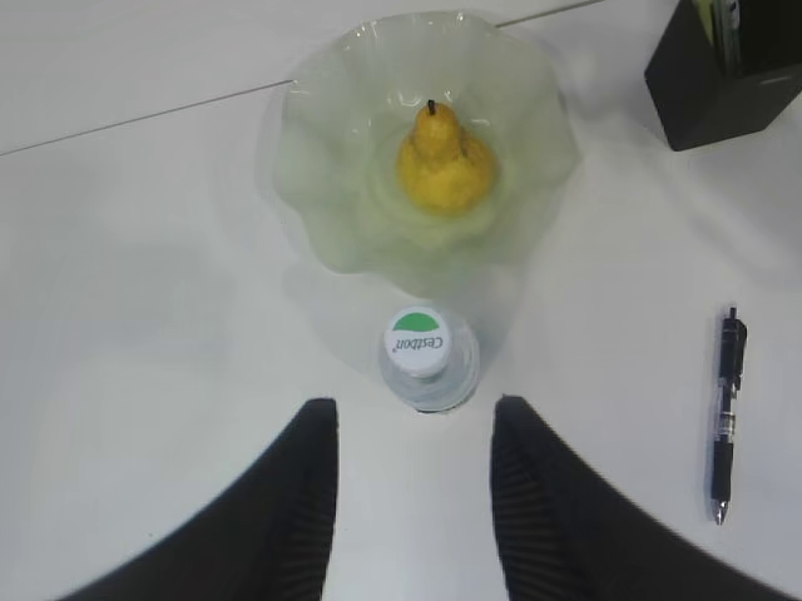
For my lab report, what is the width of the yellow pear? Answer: 2.8 inches.
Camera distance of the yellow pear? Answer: 16.8 inches.
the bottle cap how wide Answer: 1.2 inches.
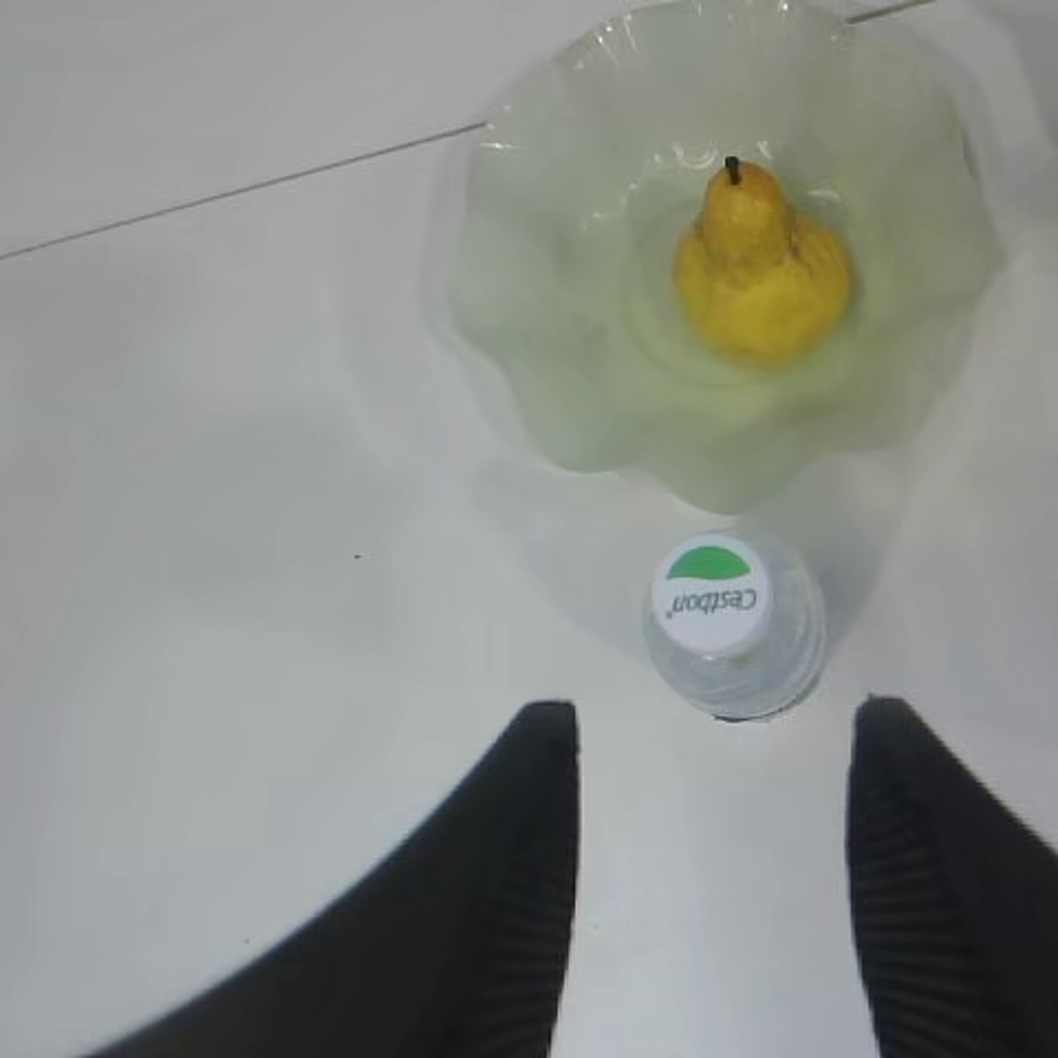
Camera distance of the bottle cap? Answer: 11.0 inches.
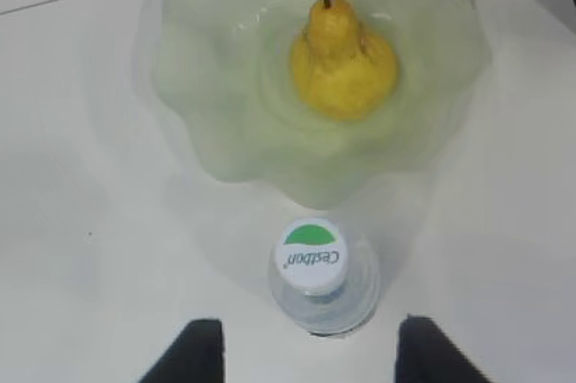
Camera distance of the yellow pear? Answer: 16.9 inches.
